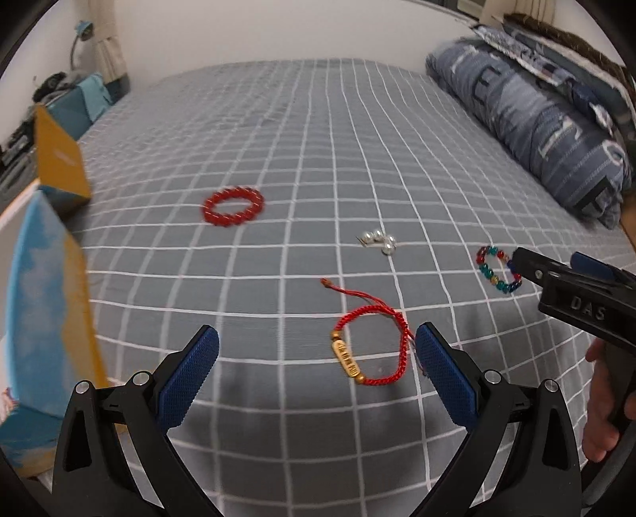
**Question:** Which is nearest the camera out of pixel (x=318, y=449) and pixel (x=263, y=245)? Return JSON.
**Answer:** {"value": "pixel (x=318, y=449)"}

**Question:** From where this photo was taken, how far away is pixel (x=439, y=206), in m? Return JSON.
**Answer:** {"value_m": 0.288}

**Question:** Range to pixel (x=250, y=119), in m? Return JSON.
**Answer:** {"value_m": 0.466}

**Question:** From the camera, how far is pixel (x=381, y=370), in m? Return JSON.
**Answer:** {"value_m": 0.162}

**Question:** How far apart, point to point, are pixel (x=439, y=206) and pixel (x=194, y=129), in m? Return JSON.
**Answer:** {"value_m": 0.521}

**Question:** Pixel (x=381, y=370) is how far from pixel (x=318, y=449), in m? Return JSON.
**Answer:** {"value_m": 0.074}

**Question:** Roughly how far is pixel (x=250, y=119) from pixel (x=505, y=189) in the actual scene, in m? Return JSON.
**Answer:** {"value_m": 0.548}

